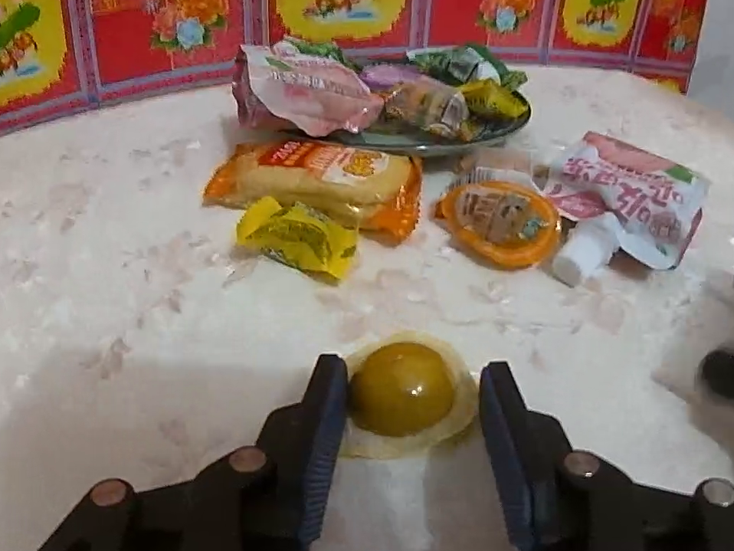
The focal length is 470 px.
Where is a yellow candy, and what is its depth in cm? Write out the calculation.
Location: (295, 232)
Opposite edges: (286, 265), (309, 207)
Span in the image = √((309 - 286)² + (265 - 207)²) = 62 px
True span ≈ 2.3 cm
Depth = focal length · true span / span in the image = 470 · 2.3 / 62 = 17.4 cm
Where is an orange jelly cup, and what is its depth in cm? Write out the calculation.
Location: (500, 220)
Opposite edges: (449, 188), (551, 256)
Span in the image = √((551 - 449)² + (256 - 188)²) = 123 px
True span ≈ 4.9 cm
Depth = focal length · true span / span in the image = 470 · 4.9 / 123 = 18.7 cm
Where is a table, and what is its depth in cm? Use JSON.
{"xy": [44, 311], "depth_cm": 13.8}
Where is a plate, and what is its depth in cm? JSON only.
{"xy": [505, 129], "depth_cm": 25.9}
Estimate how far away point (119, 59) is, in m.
0.305
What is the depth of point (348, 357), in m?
0.139
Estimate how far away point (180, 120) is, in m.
0.279
